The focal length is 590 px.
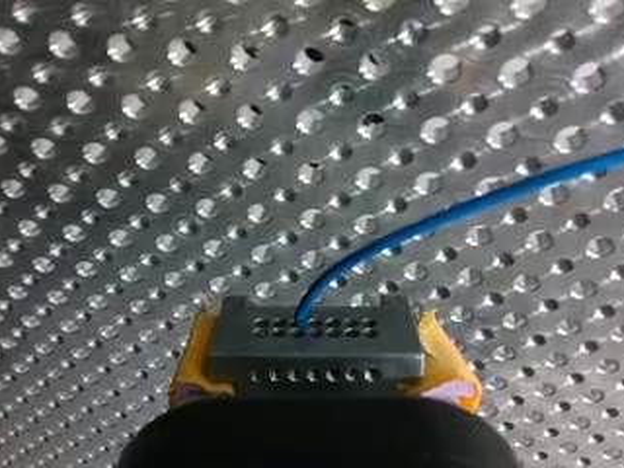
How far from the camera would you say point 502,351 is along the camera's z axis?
0.803 ft

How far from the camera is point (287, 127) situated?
0.640 ft

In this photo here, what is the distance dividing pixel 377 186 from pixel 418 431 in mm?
135

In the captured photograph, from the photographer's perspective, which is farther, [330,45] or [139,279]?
[139,279]

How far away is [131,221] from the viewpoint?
234 mm

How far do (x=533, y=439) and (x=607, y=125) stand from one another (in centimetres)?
16.5

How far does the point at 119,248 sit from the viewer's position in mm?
244

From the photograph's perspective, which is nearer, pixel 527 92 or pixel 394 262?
pixel 527 92

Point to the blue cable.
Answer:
(492,195)

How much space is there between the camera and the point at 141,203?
8.93 inches

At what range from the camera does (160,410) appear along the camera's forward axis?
1.037ft

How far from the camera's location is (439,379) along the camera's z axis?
115 mm

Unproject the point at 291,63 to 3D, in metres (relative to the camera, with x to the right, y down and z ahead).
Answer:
(-0.006, -0.052, 0.181)

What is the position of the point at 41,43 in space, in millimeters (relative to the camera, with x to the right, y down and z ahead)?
(-87, -61, 191)

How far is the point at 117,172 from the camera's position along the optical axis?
0.720 ft

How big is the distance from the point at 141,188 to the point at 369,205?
8.6 centimetres

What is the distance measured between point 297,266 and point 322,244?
16 millimetres

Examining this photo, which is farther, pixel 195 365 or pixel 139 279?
pixel 139 279
